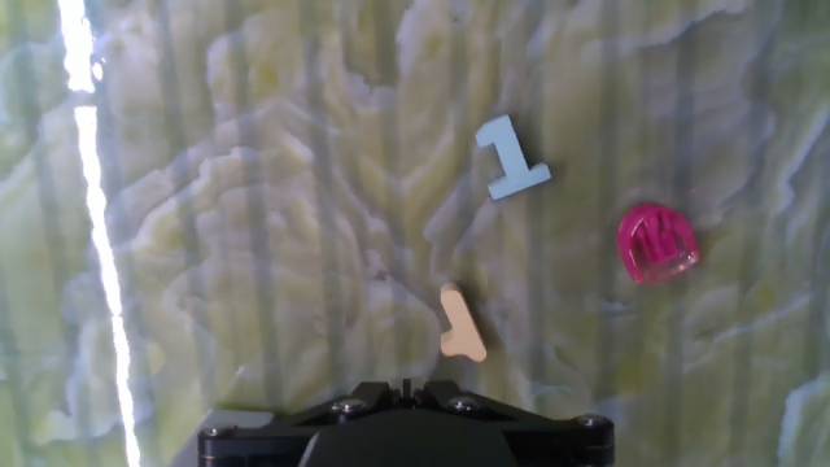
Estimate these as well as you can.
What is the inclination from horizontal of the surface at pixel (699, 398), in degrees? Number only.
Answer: 0
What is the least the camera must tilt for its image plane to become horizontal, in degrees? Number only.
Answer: 14
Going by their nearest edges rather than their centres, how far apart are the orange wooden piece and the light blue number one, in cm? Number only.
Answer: 5.3
